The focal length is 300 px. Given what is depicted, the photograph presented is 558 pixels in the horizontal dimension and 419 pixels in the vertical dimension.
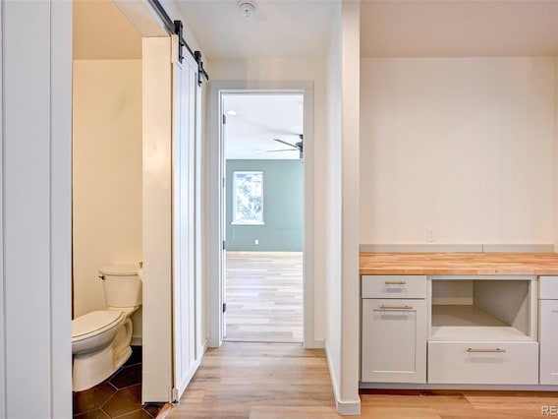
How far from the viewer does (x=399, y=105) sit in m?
2.58

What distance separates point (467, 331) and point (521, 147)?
1658mm

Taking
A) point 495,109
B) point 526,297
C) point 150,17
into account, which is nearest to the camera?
point 150,17

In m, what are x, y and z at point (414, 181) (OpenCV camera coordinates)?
(1.19, -0.25, 2.59)

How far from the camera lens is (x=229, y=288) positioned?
4.83 metres

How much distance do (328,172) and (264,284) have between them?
3061 mm

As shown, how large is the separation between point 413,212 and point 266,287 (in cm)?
291

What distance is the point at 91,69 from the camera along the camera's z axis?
271 centimetres

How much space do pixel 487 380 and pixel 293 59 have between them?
2.89m

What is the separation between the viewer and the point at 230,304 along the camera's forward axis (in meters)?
4.03

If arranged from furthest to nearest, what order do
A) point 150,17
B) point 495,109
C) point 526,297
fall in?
point 495,109 → point 526,297 → point 150,17

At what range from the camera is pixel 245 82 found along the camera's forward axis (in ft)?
8.92

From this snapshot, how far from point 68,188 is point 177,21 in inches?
56.5

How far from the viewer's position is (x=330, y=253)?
7.75 ft

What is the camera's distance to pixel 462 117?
2.55 meters

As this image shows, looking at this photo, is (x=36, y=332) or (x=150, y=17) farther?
(x=150, y=17)

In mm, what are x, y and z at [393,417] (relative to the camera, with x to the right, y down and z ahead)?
(702, 1271, 1809)

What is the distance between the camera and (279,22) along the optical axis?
213cm

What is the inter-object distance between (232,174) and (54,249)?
297 inches

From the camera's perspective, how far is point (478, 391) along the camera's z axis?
2.03 m

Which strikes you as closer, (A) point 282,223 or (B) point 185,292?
(B) point 185,292

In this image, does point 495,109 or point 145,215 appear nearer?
point 145,215

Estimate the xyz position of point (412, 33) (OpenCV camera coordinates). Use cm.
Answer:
(99, -130, 219)
